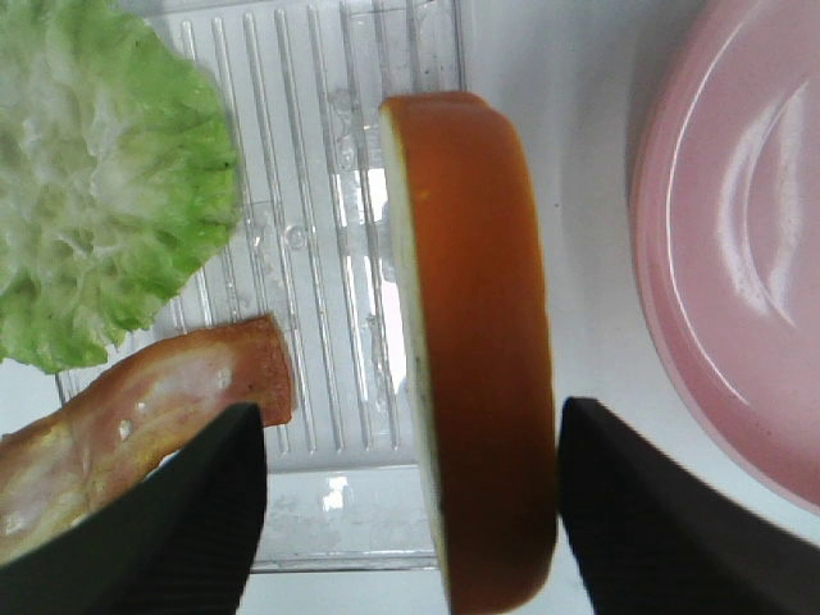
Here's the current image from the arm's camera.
> Relative to where the hand is now, is the lettuce @ (118, 154) left or right?
[1] right [2] left
2
> Up or down in the image to point at the bacon strip @ (67, 464)?
[1] up [2] down
2
> How far left or right of the fingertips is the bacon strip @ (67, 464)?
[1] 10.2 cm to the right [2] 10.2 cm to the left
2
> Looking through the wrist camera, do I go up or down to face the lettuce @ (118, 154) head-on?
[1] up [2] down
1
